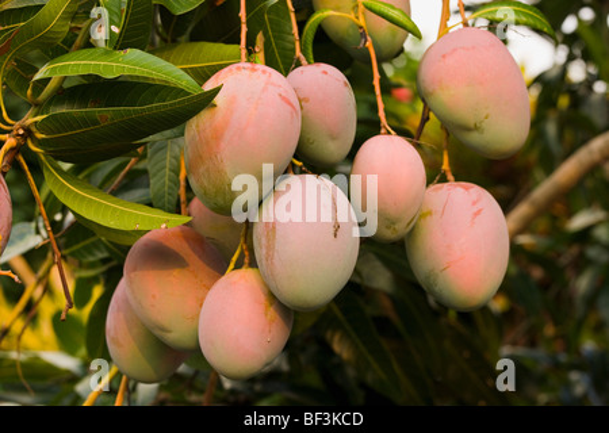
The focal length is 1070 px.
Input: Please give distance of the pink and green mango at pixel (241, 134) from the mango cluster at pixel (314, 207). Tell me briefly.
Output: About 7.7 centimetres apart.
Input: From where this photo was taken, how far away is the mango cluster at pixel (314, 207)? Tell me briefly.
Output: Its depth is about 80.3 centimetres.
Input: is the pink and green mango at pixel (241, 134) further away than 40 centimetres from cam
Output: Yes
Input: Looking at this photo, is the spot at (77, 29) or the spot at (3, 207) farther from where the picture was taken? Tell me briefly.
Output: I think the spot at (77, 29).
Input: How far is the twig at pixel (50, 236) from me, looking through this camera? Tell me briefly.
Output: It's 87.1 centimetres away.
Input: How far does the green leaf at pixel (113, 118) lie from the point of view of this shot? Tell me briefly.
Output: 82.4 centimetres or so.
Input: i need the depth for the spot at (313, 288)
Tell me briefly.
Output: Estimated at 80.4 centimetres.
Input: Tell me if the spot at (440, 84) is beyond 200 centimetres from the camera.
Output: No
